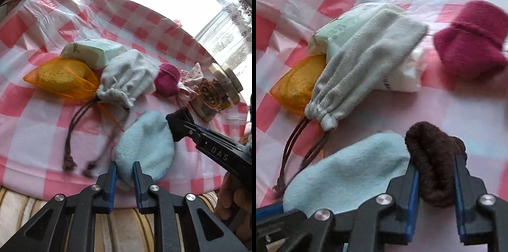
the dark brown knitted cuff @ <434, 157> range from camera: 0.104 m
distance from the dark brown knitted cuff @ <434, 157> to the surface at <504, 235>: 0.057 m
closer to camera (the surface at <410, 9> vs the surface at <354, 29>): the surface at <354, 29>
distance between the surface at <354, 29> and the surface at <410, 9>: 0.122 m
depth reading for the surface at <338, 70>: 0.180 m
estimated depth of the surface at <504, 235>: 0.052 m
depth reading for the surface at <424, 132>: 0.113 m
